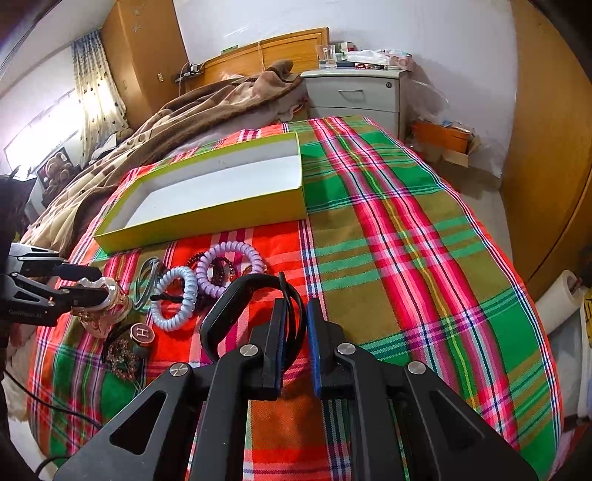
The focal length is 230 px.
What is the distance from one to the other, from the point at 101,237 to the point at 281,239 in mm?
231

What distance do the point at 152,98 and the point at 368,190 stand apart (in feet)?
7.145

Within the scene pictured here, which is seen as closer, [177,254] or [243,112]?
[177,254]

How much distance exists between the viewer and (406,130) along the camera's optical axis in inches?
33.60

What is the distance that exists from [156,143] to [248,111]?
32.1cm

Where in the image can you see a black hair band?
(236, 296)

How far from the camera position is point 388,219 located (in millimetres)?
188

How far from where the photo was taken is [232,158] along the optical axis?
0.997 ft

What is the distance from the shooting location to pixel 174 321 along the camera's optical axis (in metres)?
0.139

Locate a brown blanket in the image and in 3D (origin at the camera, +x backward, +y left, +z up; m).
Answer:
(166,122), at (-0.928, 0.672, 0.662)

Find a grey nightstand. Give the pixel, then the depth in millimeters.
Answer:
(355, 96), 723 millimeters

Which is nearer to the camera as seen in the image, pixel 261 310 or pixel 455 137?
pixel 261 310

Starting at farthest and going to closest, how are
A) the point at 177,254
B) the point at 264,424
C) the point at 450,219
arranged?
1. the point at 177,254
2. the point at 450,219
3. the point at 264,424

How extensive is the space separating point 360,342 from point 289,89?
0.925 meters

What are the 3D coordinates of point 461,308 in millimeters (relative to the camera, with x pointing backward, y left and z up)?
(-121, -114, -41)

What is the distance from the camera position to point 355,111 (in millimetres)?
771

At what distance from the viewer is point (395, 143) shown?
28.9 cm

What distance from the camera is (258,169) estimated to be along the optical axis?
28.9 centimetres

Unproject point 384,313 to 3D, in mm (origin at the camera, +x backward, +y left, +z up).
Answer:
(-134, -58, -42)

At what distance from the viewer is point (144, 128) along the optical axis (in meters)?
1.039
